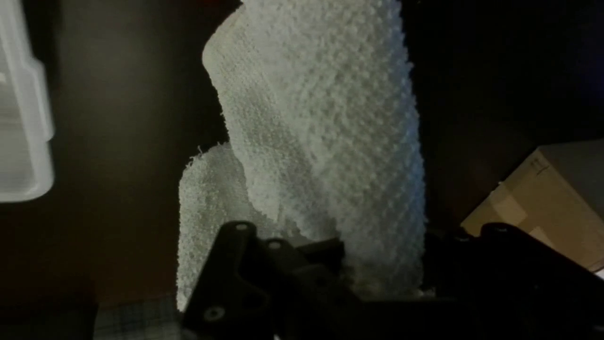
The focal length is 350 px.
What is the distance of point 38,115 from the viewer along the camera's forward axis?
11.75 inches

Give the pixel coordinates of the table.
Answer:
(118, 123)

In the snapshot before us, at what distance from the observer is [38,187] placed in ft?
1.173

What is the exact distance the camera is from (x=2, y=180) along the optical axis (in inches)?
13.64

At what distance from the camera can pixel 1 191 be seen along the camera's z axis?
0.343m
